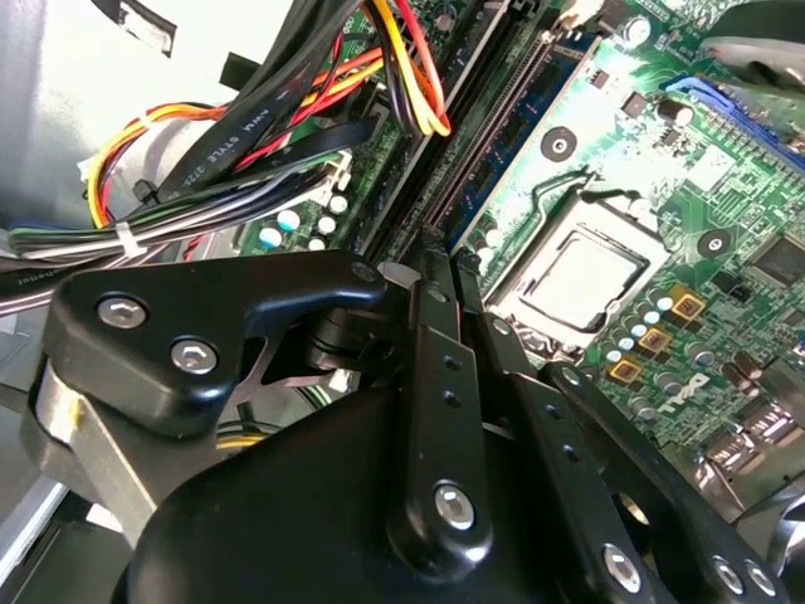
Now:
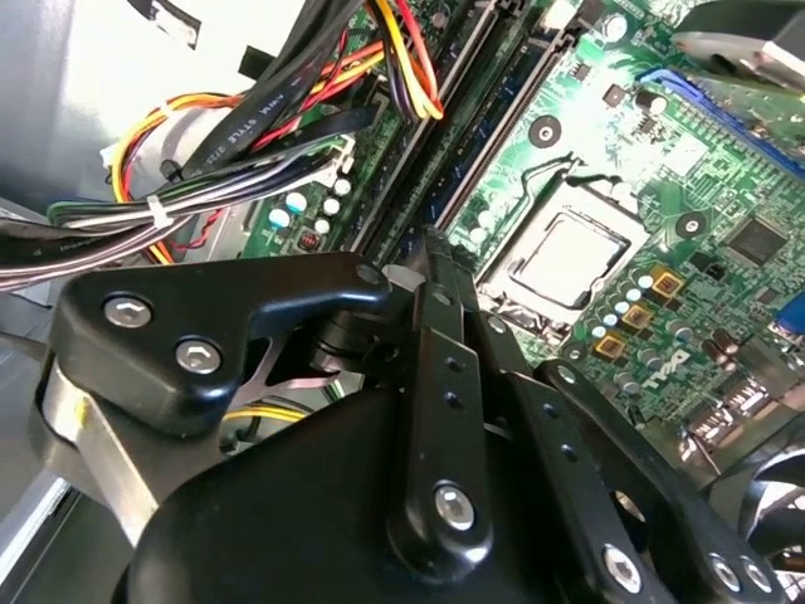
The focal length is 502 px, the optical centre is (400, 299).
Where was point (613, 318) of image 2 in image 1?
[629, 342]
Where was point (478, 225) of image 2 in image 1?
[485, 244]
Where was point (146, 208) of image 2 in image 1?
[115, 237]
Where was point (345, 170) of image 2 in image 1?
[341, 186]
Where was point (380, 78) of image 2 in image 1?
[379, 86]
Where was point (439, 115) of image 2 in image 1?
[445, 131]
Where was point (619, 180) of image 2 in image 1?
[638, 196]
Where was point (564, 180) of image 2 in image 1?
[578, 196]
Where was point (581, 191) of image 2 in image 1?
[597, 208]
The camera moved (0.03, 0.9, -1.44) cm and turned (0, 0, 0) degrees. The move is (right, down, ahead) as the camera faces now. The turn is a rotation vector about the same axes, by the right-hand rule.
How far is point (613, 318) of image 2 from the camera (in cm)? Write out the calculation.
Match in image 1: (629, 342)
Lens distortion: small
With the camera's turn undone = (629, 342) rotated by (0, 0, 0) degrees = (629, 342)
Disparity in y = 342 - 318 = 24 px
Pixels from centre = 342 - 299 = 43 px
Depth = (focal length * move down - pixels from centre * move ahead) / disparity = (502 * 0.9 - 43 * (-1.44)) / 24 = (451.8 - (-61.92)) / 24 = 513.72 / 24 = 21.4 cm
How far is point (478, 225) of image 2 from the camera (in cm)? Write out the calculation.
Match in image 1: (485, 244)
Lens distortion: small
With the camera's turn undone = (485, 244) rotated by (0, 0, 0) degrees = (485, 244)
Disparity in y = 244 - 225 = 19 px
Pixels from centre = 244 - 299 = -55 px
Depth = (focal length * move down - pixels from centre * move ahead) / disparity = (502 * 0.9 - (-55) * (-1.44)) / 19 = (451.8 - 79.2) / 19 = 372.6 / 19 = 19.6 cm
